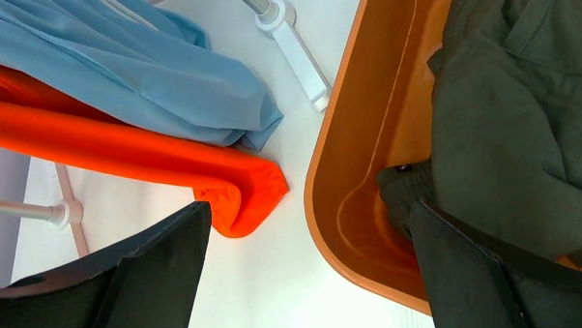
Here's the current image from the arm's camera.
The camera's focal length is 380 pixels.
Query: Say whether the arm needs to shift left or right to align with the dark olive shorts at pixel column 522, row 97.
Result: right
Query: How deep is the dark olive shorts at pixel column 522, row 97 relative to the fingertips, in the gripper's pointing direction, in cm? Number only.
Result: 14.0
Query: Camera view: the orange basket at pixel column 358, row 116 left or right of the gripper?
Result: right
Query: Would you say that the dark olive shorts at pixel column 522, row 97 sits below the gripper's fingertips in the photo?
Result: no
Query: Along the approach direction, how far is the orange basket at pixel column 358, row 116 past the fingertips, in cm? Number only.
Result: 18.2
